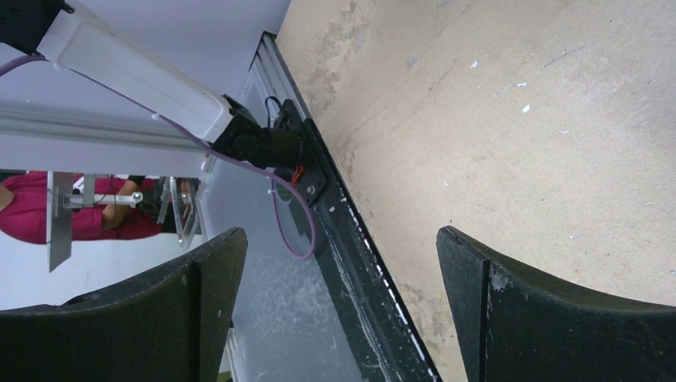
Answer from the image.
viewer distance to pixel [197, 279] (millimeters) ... 99
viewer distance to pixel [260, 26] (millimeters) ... 686
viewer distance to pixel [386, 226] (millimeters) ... 421
